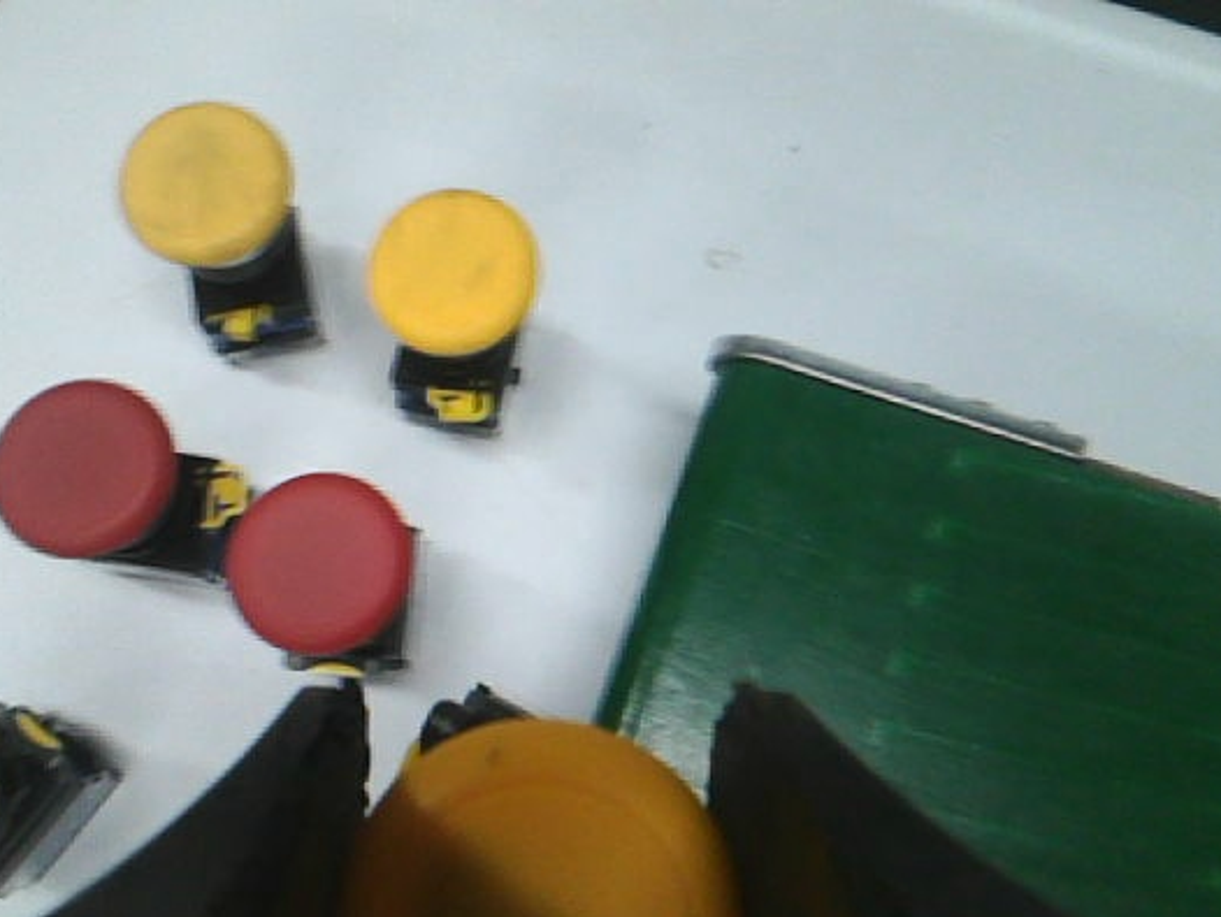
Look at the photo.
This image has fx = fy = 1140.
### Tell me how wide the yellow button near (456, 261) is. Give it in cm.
I'd say 3.6 cm.

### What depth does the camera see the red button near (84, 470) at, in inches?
Its depth is about 9.3 in.

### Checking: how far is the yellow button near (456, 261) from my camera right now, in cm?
Its depth is about 24.7 cm.

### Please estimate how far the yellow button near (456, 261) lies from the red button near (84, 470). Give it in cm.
I'd say 8.9 cm.

